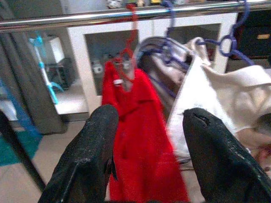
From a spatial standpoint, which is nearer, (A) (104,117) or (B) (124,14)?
(A) (104,117)

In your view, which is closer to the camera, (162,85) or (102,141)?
(102,141)

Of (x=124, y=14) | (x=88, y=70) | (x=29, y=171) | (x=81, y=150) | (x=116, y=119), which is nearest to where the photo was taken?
(x=81, y=150)

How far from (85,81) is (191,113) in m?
0.822

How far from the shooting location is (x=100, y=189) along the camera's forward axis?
6.8 cm

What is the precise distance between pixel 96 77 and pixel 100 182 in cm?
85.7

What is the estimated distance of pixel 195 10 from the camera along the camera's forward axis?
29.0 cm

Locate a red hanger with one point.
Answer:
(129, 50)

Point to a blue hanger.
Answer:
(172, 19)

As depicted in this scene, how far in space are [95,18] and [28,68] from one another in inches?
36.62

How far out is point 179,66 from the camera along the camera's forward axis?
1.032ft

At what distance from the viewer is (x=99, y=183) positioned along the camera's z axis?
0.215ft

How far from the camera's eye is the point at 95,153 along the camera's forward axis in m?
0.061

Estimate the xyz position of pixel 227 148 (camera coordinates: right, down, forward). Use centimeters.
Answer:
(3.4, 1.8, 6.4)

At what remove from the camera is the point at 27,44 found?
982mm

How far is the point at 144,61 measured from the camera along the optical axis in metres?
0.353

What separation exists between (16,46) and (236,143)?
116.9 cm

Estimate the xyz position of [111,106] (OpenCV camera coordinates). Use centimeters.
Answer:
(-1.4, 0.3, 9.4)

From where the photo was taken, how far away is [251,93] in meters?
0.299
